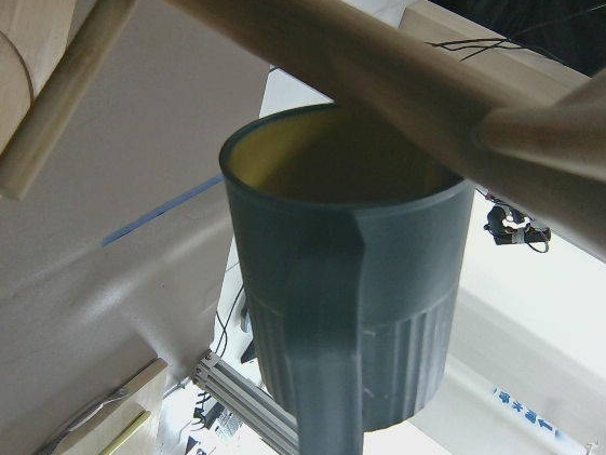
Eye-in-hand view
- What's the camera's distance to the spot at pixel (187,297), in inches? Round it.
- 24 in
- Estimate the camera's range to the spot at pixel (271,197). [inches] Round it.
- 5 in
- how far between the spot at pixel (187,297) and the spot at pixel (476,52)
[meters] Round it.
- 0.70 m
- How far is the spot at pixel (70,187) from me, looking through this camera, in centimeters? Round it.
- 35 cm
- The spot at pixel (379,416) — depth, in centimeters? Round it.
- 17 cm
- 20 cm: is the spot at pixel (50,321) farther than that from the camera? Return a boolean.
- true
